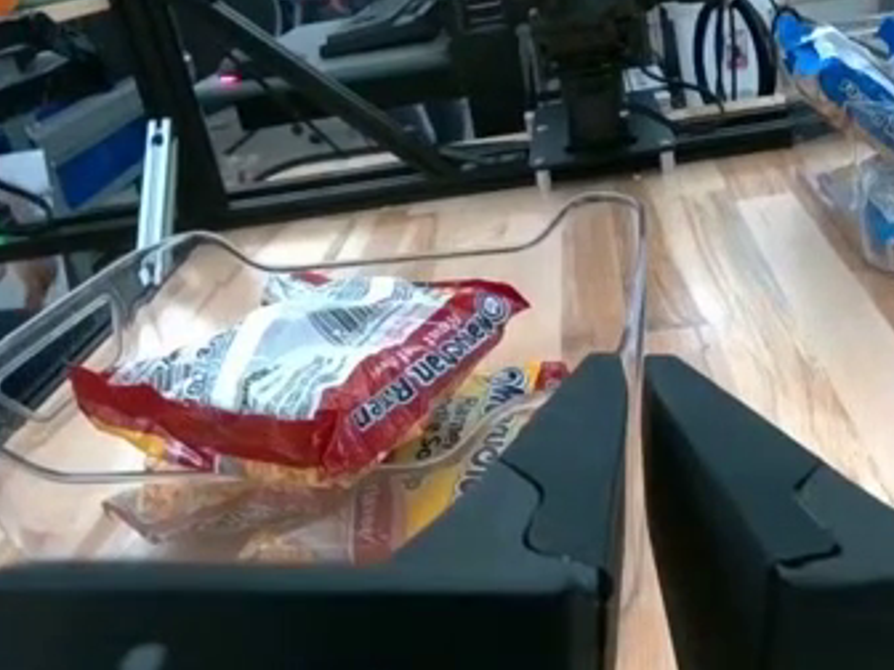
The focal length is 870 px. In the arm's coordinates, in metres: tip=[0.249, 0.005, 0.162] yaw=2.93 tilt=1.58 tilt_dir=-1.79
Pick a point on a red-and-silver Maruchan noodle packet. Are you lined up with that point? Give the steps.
Red-and-silver Maruchan noodle packet: at (312, 384)
Where the gripper would land if it went straight down: below the picture
Offset right in the picture: about -0.093 m
Offset up in the picture: about 0.137 m
Picture right, in the arm's axes = (cos(yaw), sin(yaw)) = (cos(2.93), sin(2.93)) = (-0.978, 0.210)
Picture up, in the arm's axes = (-sin(yaw), cos(yaw)) = (-0.210, -0.978)
Move = offset right * picture right + offset up * picture up = -0.093 * (-0.978, 0.210) + 0.137 * (-0.210, -0.978) = (0.062, -0.154) m
Goal = tip + move = (0.249, 0.005) + (0.062, -0.154) = (0.311, -0.149) m
Distance to move = sqrt(0.062^2 + (-0.154)^2) = 0.166 m
Lined up (within 0.02 m)? 0.166 >= 0.02, so no
